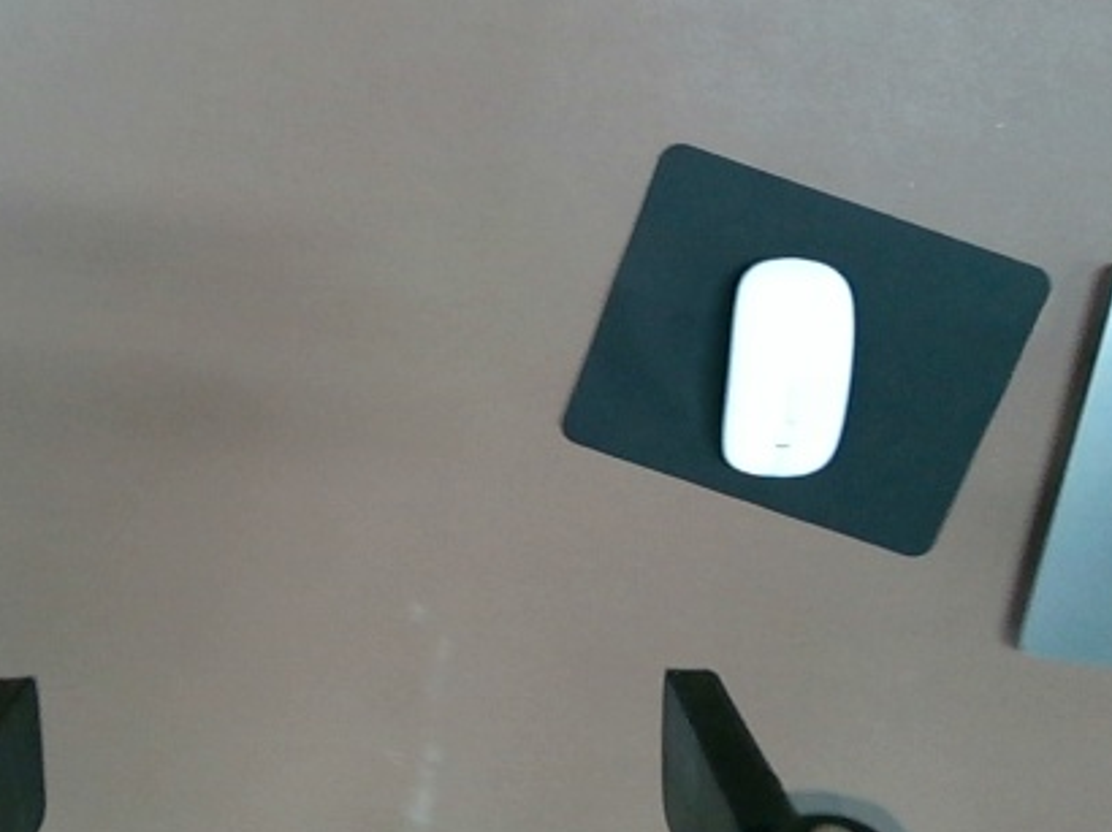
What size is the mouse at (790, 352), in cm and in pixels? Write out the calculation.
Real size ≈ 10.9 cm
Edge pixels: (778, 475), (800, 259)
Apparent size = √((800 − 778)² + (475 − 259)²) = 217 px
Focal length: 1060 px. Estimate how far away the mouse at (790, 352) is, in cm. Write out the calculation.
Depth = focal length × real size ÷ apparent size = 1060 × 10.9 ÷ 217 = 53.2 cm
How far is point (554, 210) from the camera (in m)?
0.53
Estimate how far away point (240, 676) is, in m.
0.58
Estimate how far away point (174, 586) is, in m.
0.57
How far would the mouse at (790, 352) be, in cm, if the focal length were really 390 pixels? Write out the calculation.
Depth = focal length × real size ÷ apparent size = 390 × 10.9 ÷ 217 = 19.6 cm
